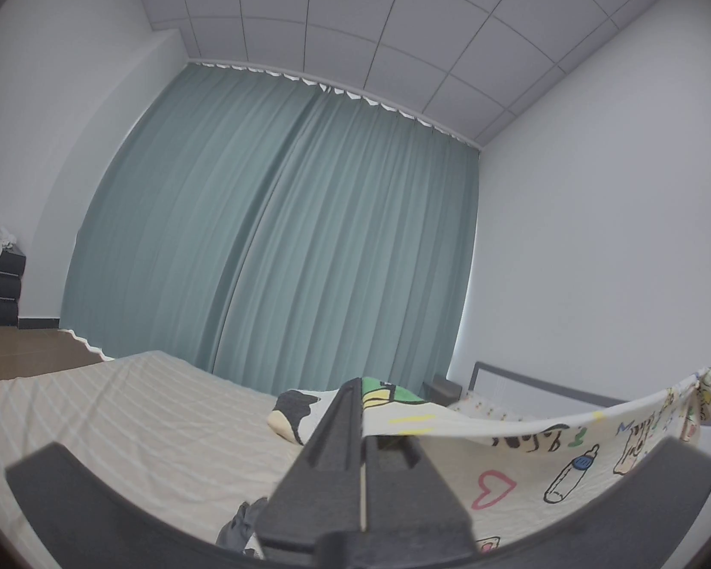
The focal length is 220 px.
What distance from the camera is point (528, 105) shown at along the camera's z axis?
1.192 metres

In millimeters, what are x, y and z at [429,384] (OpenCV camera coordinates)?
(561, 782, 1599)

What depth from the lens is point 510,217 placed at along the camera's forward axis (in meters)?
1.360

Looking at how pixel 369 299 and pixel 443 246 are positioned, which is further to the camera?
pixel 443 246

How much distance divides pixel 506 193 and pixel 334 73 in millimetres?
1850

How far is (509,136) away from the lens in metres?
1.454

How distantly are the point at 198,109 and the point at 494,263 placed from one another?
9.171 ft

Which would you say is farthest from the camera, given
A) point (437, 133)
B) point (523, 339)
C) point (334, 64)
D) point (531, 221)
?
point (437, 133)

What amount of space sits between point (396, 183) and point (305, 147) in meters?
0.780

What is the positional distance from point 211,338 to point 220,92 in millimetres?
2128

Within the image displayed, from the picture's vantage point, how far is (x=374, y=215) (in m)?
1.594

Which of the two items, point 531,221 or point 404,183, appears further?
point 404,183

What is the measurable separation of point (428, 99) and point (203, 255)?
2.258 metres

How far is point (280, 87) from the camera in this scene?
1.529 m

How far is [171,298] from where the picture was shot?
1252 millimetres

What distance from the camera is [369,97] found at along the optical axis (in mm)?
1673

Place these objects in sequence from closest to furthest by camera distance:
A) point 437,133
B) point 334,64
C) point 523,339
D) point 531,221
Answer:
point 523,339
point 531,221
point 334,64
point 437,133

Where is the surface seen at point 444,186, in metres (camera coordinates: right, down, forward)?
(0.781, -0.850, 1.751)

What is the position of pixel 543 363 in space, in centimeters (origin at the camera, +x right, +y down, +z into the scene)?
(92.0, 40.9, 85.7)

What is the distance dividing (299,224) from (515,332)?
1.535 meters

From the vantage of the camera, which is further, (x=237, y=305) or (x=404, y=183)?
(x=404, y=183)

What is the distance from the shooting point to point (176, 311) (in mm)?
1252

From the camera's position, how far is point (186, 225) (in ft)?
4.288
